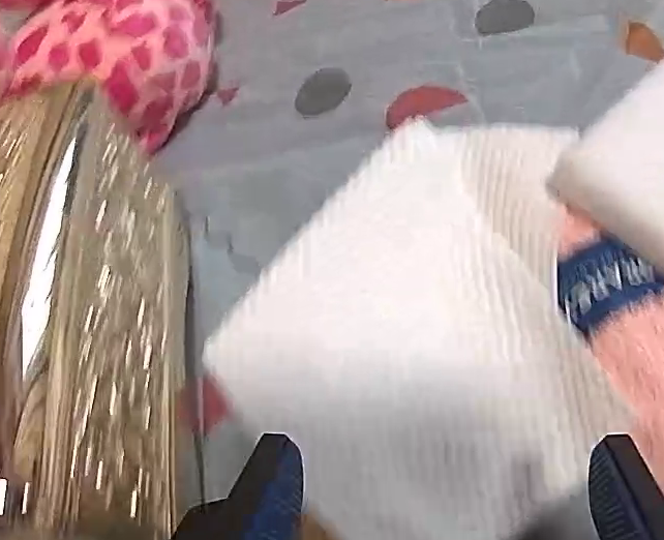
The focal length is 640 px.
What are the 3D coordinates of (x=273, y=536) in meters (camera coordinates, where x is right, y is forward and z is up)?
(-0.010, 0.092, -0.041)

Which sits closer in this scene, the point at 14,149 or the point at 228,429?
the point at 14,149

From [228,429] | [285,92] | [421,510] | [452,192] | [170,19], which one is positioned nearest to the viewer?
[421,510]

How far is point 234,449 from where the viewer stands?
222 millimetres

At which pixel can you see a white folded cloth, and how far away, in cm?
(405, 351), 16.8 cm

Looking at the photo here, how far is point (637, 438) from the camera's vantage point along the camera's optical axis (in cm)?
14.7

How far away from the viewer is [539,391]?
15.8 centimetres

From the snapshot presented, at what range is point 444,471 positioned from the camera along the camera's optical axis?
0.150 metres

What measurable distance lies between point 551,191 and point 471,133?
0.035 m

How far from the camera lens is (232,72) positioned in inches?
13.84

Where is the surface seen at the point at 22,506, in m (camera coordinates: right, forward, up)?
(-0.076, 0.131, -0.054)

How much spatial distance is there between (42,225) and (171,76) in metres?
0.145

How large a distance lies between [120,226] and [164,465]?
0.267 ft

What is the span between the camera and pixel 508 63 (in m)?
0.276

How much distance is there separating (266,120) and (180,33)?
63 mm

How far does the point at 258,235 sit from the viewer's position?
27.5 centimetres

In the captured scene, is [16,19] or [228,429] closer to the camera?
[228,429]

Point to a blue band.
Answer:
(612, 282)

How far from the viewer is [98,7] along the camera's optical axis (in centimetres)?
27.7

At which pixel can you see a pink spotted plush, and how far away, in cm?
(86, 31), 27.7 cm
